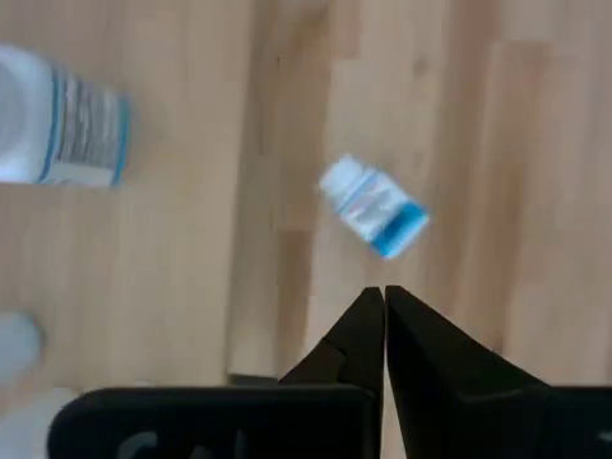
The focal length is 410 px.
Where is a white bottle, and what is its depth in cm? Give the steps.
Location: (31, 128)
Edge pixels: (13, 181), (35, 54)
Size in pixels = √((35 - 13)² + (181 - 54)²) = 129 px
Physical size ≈ 4.7 cm
Distance from the camera = focal length · physical size / size in pixels = 410 · 4.7 / 129 = 14.9 cm
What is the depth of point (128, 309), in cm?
21.4
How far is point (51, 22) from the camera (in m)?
0.204
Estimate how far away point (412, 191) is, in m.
0.351
